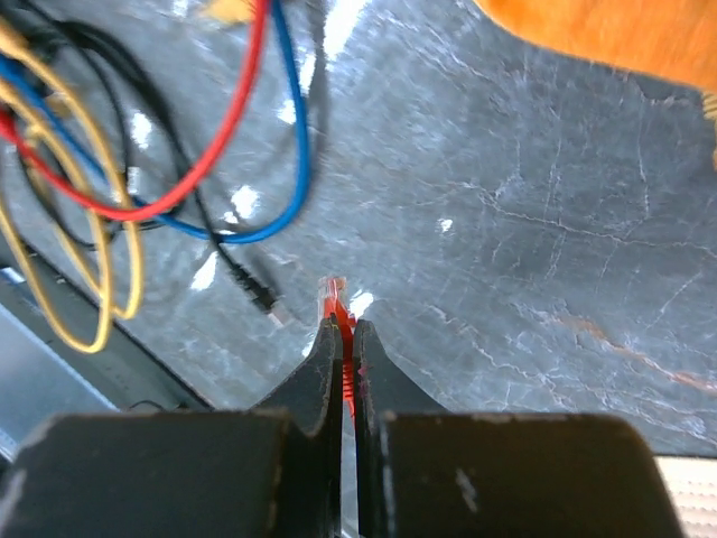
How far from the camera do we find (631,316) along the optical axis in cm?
18.5

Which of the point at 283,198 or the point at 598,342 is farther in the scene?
the point at 283,198

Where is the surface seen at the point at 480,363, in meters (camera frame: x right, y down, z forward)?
(0.065, 0.049, 0.230)

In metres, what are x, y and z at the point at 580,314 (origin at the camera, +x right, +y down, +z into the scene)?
(0.100, 0.020, 0.194)

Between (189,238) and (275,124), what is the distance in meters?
0.10

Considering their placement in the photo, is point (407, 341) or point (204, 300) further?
point (204, 300)

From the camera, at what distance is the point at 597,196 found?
0.550 ft

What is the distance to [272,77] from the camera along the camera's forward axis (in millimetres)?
199

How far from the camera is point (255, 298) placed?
26.3 centimetres

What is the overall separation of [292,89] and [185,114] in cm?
7.2

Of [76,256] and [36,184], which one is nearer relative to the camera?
[36,184]

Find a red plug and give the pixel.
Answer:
(333,294)

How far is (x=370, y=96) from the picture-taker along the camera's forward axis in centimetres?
18.5

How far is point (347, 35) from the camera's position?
0.580 feet

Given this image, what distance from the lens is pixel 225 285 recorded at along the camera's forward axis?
283 mm

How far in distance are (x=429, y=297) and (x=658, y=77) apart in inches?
5.01

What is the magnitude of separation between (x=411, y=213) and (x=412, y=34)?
0.07 metres

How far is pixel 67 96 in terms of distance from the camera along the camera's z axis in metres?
0.23
